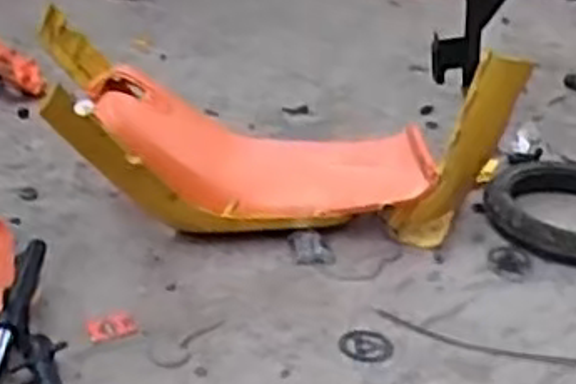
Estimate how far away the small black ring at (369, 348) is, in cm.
162.6
